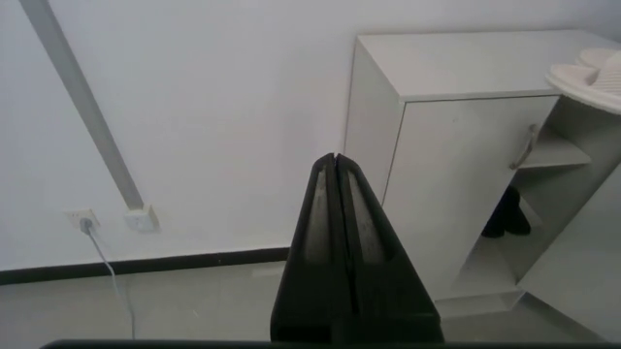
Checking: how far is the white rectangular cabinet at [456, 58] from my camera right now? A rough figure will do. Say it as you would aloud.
Five hundred forty-six millimetres
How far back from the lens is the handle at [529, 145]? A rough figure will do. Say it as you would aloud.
Five hundred twenty-seven millimetres
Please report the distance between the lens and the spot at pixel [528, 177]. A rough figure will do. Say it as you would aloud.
Eight hundred ninety-four millimetres
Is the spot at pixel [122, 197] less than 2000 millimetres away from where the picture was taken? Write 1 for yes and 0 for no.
1
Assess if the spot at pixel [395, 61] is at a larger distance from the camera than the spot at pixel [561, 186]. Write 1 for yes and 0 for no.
0
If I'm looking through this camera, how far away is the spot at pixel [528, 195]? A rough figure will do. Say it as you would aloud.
Nine hundred two millimetres
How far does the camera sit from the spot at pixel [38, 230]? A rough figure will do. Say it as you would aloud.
Nine hundred forty millimetres
